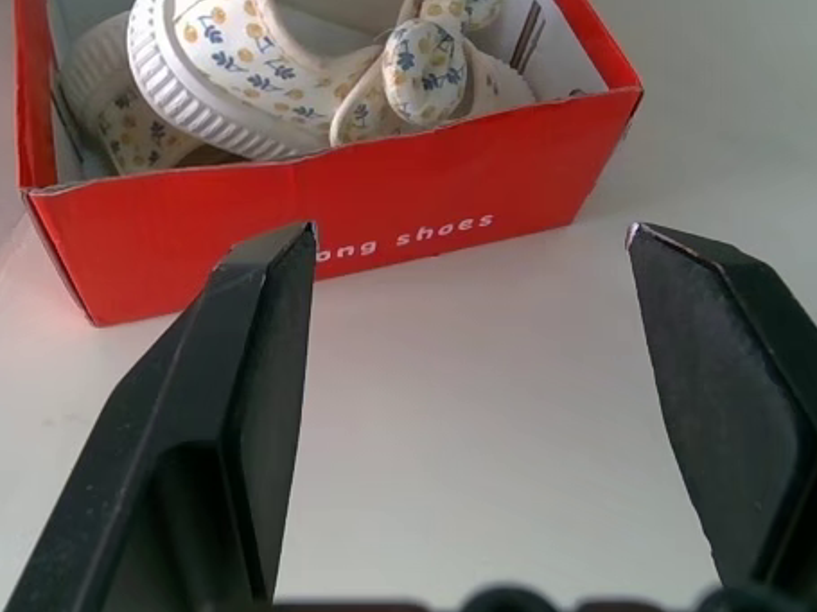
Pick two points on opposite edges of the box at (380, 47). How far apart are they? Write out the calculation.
Actual size ≈ 20.1 cm
Edges: (17, 86), (605, 24)
Apparent size = √((605 - 17)² + (86 - 24)²) = 591 px
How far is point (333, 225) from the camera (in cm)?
23.7
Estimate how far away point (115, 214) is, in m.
0.202
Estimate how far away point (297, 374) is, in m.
0.083
